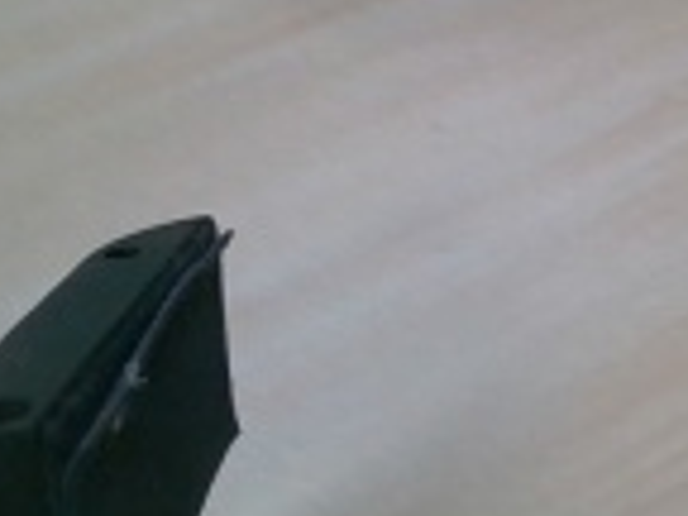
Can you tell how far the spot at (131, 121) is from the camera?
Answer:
18.7 cm
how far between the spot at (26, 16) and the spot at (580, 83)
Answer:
10.4 cm
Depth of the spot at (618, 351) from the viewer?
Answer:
17.9 cm
